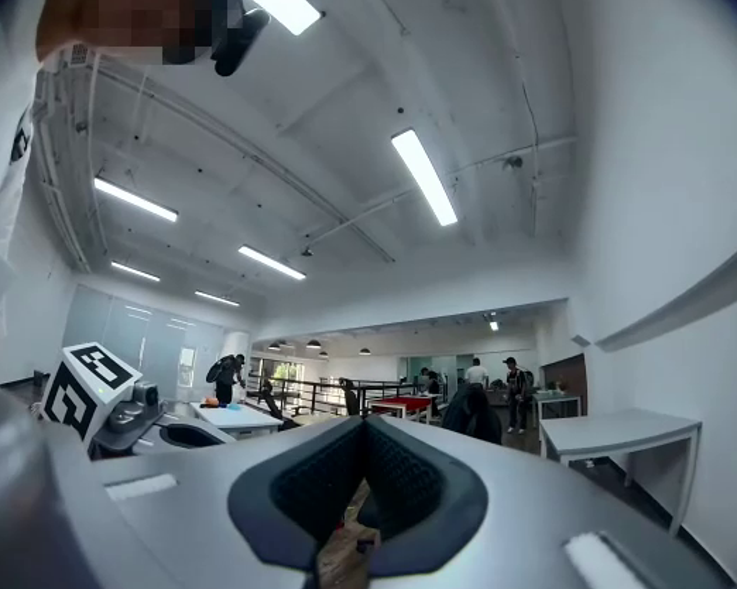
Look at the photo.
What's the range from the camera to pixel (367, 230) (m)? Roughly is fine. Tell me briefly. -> It's about 3.5 meters away.
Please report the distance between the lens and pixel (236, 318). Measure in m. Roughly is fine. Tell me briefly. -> Maybe 5.7 meters.
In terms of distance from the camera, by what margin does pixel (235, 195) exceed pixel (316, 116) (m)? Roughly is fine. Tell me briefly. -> Around 1.1 meters deeper.
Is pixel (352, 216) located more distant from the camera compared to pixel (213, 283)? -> no
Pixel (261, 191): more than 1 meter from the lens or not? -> yes
